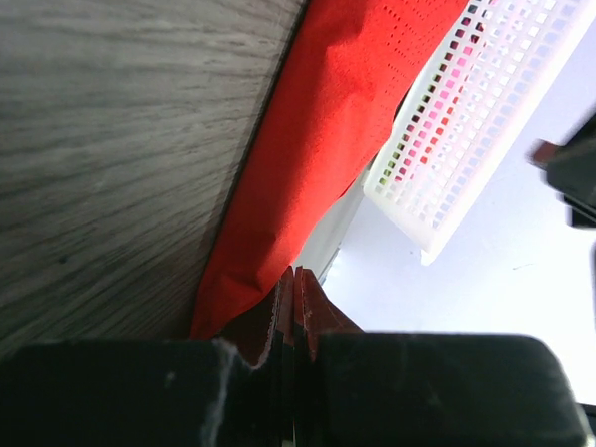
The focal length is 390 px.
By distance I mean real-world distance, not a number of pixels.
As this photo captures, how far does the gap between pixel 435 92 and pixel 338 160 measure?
1.066 ft

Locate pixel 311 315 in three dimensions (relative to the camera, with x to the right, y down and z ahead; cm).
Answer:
(0.3, 2.1, 9.1)

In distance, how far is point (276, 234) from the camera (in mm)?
92

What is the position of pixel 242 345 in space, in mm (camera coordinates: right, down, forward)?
(-10, 23, 74)

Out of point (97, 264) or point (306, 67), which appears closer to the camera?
point (97, 264)

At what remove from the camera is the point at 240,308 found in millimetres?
100

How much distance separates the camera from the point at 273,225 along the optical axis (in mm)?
91

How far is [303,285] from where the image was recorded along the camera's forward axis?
4.52 inches

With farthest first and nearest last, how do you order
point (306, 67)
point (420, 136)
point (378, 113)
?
point (420, 136)
point (378, 113)
point (306, 67)

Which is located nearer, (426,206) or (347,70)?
(347,70)

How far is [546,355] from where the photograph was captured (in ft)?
0.109

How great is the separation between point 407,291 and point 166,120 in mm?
772

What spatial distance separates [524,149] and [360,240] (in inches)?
12.71

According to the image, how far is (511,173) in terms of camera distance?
0.648 meters

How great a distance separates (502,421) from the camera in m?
0.030

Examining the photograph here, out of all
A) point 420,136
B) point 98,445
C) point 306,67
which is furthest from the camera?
point 420,136

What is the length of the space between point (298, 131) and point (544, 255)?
0.724 metres

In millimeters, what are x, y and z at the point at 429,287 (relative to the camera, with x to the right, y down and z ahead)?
(253, 123, 756)

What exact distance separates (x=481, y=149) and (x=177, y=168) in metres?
0.369

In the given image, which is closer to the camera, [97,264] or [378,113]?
[97,264]

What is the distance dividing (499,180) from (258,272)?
66.5cm

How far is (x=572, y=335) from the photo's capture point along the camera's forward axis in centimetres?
68.4

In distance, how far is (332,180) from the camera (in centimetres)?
10.3
